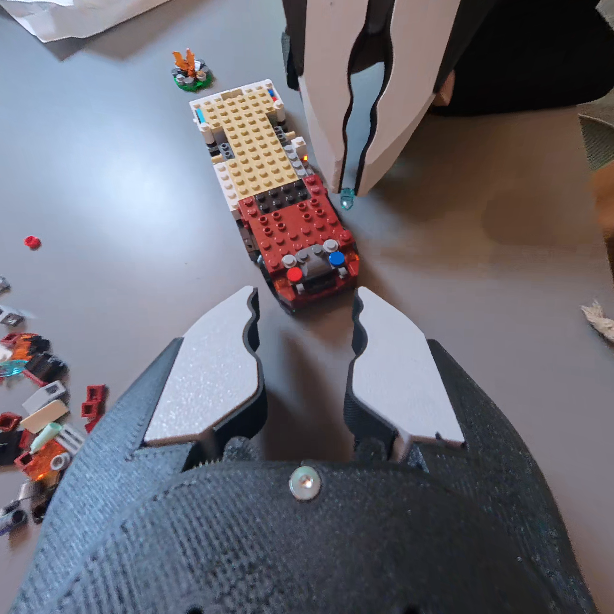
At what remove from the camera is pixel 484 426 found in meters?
0.064

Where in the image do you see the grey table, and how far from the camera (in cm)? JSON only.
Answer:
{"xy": [116, 199], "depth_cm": 19.0}

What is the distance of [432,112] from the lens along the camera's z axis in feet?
0.682

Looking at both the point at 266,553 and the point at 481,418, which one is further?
the point at 481,418

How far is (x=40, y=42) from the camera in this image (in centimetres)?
25.2

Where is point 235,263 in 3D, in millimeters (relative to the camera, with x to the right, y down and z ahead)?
(-48, -29, 171)

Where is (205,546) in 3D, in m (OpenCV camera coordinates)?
(-0.016, 0.039, 0.042)

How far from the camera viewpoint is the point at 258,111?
18.5cm

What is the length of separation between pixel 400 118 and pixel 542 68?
0.562 ft

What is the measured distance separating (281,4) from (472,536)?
41.5 cm

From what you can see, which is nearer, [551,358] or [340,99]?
[340,99]

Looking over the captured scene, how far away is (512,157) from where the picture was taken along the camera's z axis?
0.193 metres

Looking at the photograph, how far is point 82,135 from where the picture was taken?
0.692 feet

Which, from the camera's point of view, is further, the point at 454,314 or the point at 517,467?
the point at 454,314

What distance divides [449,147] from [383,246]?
4.10 inches

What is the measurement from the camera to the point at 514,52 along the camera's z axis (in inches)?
7.87

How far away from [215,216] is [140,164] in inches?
3.19

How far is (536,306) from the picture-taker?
0.511 ft

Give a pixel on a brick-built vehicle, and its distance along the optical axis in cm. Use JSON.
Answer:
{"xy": [282, 206], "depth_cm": 15.6}
